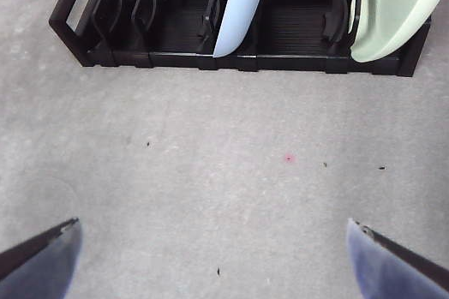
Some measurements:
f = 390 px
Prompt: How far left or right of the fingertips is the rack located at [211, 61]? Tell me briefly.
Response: Around 1.4 cm left.

